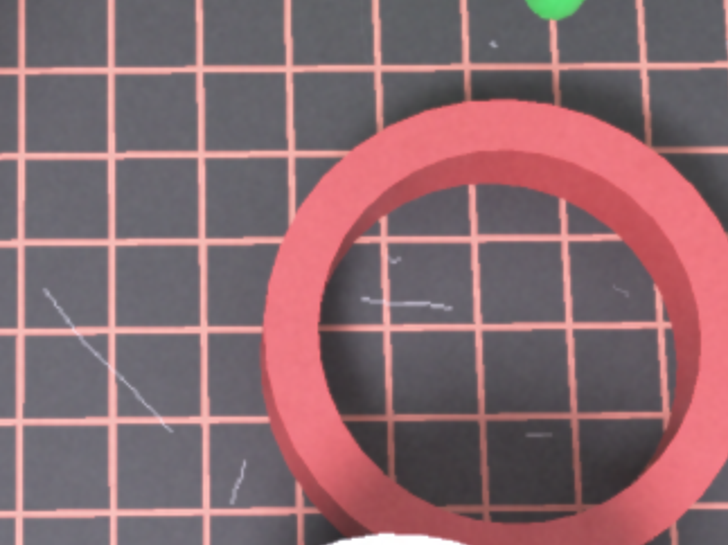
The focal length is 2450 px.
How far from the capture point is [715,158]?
0.526m

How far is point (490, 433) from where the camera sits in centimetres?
50.7

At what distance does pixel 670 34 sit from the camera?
532mm

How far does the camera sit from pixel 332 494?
18.79 inches

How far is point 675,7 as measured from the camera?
53.4 cm

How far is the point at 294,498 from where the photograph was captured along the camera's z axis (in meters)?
0.501

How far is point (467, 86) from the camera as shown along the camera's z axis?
0.526 meters

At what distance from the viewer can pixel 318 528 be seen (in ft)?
1.640
